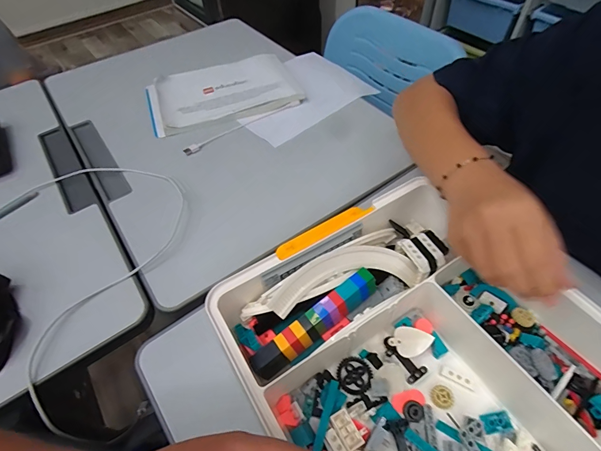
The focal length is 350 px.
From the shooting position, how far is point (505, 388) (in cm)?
33.5

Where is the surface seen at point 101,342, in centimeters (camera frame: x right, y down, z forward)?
(-21.8, 12.8, 38.1)

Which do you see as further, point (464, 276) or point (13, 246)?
point (13, 246)

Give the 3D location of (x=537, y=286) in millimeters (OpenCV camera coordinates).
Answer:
(174, 44, 254)

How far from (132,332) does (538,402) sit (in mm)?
419

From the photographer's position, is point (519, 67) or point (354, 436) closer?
point (354, 436)

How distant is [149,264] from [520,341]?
16.91 inches

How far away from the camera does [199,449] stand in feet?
0.65

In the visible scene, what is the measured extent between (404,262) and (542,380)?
0.545 ft

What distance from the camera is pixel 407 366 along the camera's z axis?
1.159ft

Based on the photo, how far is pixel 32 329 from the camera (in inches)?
15.61

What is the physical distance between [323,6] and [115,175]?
1049 mm

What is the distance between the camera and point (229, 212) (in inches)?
19.88

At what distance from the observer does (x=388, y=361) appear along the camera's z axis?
1.165ft

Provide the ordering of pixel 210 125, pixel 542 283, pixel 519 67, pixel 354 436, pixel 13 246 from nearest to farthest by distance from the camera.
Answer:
pixel 542 283, pixel 354 436, pixel 519 67, pixel 13 246, pixel 210 125

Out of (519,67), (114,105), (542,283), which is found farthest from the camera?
(114,105)

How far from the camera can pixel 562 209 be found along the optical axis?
0.40 metres

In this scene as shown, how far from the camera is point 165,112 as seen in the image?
2.474 feet

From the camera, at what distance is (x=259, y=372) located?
32.1cm

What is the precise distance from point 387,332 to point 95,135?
0.62m

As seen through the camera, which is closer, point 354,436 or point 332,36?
point 354,436

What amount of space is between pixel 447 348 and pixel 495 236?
0.16 metres

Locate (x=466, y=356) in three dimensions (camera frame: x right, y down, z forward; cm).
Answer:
(17.1, 13.5, 35.8)
